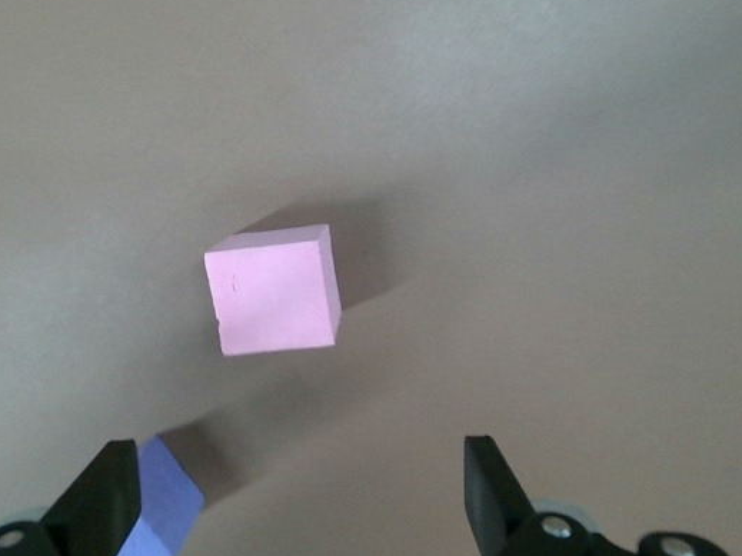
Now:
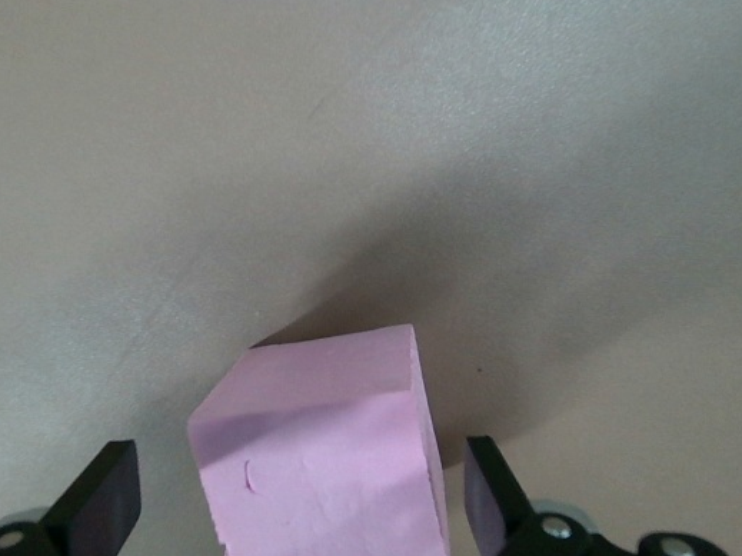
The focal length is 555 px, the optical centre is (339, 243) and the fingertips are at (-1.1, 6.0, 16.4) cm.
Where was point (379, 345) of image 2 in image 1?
[307, 233]
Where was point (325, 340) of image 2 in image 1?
[278, 230]
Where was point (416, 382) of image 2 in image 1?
[323, 240]
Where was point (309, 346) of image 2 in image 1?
[269, 234]
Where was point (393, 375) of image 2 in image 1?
[311, 236]
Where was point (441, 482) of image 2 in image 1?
[335, 294]
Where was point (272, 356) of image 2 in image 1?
[248, 237]
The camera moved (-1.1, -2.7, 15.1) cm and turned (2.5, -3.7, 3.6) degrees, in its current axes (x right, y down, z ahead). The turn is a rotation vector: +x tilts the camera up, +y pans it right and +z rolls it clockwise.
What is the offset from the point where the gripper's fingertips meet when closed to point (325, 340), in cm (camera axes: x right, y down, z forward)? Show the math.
In image 1: (278, 230)
Lens distortion: small
With the camera's turn undone = (278, 230) rotated by (-2.5, 3.7, -3.6) degrees = (314, 257)
Parallax in y = 257 - 340 = -83 px
Pixels from centre = 257 - 243 = 14 px
Depth = (focal length * move down - pixels from centre * move ahead) / parallax = (555 * (-2.7) - 14 * 15.1) / (-83) = (-1498.5 - 211.4) / (-83) = -1709.9 / (-83) = 20.6 cm
Right of the camera = (x - centre x) * depth / focal length = (325 - 339) * 20.6 / 555 = -0.5 cm
Down from the camera = (y - centre y) * depth / focal length = (340 - 243) * 20.6 / 555 = 3.6 cm
From the fingertips = (right, down, depth) - fingertips = (-0.5, 3.6, 20.6) - (-1.1, 6.0, 16.4) = (0.6, -2.4, 4.2) cm
Would closing now pinch that exact spot? no
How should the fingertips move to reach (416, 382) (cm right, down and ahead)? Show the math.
In image 1: (323, 240)
Lens distortion: small
With the camera's turn undone = (323, 240) rotated by (-2.5, 3.7, -3.6) degrees = (359, 264)
Parallax in y = 264 - 382 = -118 px
Pixels from centre = 264 - 243 = 21 px
Depth = (focal length * move down - pixels from centre * move ahead) / parallax = (555 * (-2.7) - 21 * 15.1) / (-118) = (-1498.5 - 317.1) / (-118) = -1815.6 / (-118) = 15.4 cm
Right of the camera = (x - centre x) * depth / focal length = (416 - 339) * 15.4 / 555 = 2.1 cm
Down from the camera = (y - centre y) * depth / focal length = (382 - 243) * 15.4 / 555 = 3.9 cm
From the fingertips = (right, down, depth) - fingertips = (2.1, 3.9, 15.4) - (-1.1, 6.0, 16.4) = (3.2, -2.1, -1.0) cm
Would closing now pinch that exact spot? no
